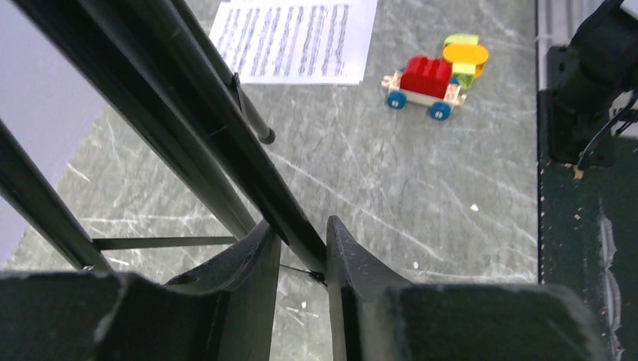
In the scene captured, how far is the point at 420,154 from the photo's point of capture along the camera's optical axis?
1.485ft

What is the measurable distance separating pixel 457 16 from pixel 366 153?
1.016 feet

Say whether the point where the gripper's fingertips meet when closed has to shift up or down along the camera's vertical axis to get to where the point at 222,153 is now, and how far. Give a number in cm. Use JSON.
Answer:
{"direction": "up", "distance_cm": 2.6}

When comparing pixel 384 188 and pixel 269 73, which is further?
pixel 269 73

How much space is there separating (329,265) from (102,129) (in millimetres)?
592

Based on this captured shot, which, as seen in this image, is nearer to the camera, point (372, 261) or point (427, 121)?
point (372, 261)

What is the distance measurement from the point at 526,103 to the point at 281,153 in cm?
36.1

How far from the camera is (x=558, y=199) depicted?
39.8 centimetres

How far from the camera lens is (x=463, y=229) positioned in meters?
0.401

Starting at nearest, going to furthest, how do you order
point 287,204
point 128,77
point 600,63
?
point 128,77
point 287,204
point 600,63

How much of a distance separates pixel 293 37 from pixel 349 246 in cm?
56.4

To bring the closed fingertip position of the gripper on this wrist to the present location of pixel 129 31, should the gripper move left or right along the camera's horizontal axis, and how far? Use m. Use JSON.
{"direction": "left", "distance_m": 0.036}

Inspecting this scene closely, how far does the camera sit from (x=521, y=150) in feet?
1.424

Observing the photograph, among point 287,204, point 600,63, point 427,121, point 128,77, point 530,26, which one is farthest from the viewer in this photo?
point 530,26

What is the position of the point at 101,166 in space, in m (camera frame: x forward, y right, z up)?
(0.524, -0.353, 0.026)

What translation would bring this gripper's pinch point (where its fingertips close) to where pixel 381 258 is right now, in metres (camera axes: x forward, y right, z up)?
(0.251, 0.085, -0.076)

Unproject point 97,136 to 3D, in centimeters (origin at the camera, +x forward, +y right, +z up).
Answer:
(55.4, -38.0, 7.9)

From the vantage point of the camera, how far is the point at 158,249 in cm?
44.8

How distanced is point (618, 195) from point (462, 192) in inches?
6.96

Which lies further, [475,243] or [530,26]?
[530,26]

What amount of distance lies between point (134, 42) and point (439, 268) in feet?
1.272

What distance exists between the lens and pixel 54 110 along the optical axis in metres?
0.512

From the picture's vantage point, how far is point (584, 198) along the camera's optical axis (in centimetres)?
39.2

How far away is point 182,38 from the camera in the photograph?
0.078 metres

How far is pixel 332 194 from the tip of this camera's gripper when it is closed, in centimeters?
29.8

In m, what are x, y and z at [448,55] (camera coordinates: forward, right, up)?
(0.480, 0.193, 0.189)

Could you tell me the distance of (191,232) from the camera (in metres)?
0.453
